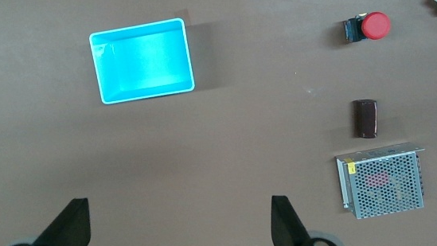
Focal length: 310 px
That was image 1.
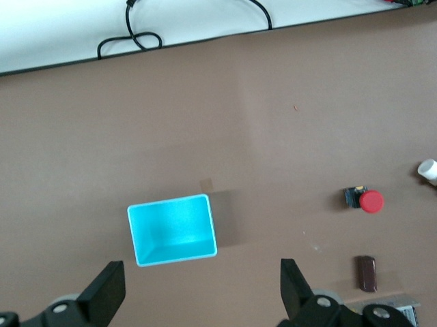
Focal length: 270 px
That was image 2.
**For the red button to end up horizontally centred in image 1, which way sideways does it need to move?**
Left.

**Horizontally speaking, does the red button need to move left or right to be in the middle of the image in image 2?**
Left.

